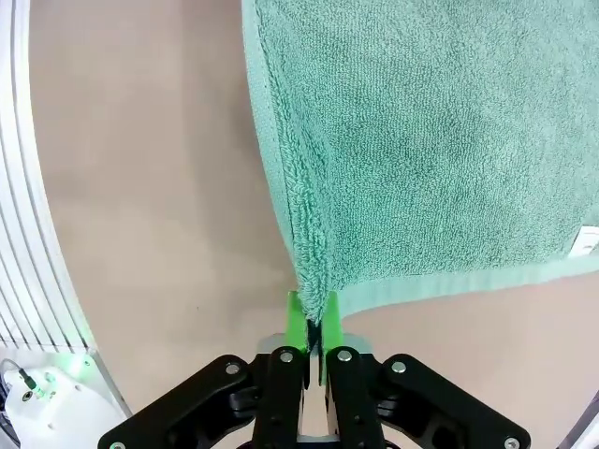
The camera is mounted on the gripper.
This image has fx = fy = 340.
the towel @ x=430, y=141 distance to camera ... 0.16 metres
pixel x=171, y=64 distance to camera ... 0.14 metres
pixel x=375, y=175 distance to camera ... 0.17 metres
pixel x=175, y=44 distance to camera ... 0.14 metres
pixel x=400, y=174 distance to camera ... 0.17 metres
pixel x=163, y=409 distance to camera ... 0.09 metres
